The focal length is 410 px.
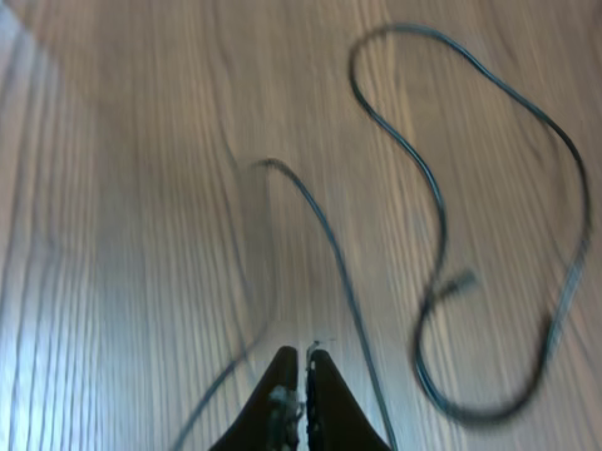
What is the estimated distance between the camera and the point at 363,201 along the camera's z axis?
1.189 feet

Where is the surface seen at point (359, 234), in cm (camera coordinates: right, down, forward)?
(5.1, 0.8, 35.5)

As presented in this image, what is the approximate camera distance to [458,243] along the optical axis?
1.182 feet

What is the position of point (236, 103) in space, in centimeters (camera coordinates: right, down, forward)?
(-5.9, -11.2, 37.6)

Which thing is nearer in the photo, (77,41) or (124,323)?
(124,323)

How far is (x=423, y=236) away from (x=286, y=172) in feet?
0.439

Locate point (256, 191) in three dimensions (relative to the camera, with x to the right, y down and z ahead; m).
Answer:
(-0.039, -0.030, 0.357)

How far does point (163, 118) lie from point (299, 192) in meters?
0.139

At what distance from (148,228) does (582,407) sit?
0.395m

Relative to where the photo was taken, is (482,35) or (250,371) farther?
(482,35)

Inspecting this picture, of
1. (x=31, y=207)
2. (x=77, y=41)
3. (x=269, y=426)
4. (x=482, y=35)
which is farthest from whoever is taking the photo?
(x=482, y=35)

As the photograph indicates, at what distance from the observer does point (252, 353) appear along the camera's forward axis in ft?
1.070

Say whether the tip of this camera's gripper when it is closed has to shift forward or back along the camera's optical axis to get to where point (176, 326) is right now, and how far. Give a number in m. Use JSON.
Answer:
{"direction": "forward", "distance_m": 0.232}

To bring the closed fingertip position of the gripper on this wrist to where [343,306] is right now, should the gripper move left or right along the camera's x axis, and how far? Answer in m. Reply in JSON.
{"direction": "right", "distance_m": 0.035}

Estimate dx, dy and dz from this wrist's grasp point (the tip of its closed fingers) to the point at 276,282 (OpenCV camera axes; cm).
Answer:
(-2.1, 1.3, 24.5)

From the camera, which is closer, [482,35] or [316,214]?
[316,214]

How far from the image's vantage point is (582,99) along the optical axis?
405 millimetres

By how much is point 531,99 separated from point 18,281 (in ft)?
1.615

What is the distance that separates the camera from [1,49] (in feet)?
1.219

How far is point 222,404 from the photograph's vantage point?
31.6cm

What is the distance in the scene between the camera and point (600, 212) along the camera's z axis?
0.377 metres

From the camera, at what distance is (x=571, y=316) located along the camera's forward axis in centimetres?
35.2

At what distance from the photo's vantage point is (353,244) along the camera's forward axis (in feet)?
1.156

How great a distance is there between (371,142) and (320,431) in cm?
33.9

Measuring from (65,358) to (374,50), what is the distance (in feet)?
1.261

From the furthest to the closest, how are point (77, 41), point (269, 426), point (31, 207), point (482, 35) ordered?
1. point (482, 35)
2. point (77, 41)
3. point (31, 207)
4. point (269, 426)

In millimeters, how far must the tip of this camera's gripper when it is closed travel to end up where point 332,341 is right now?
246
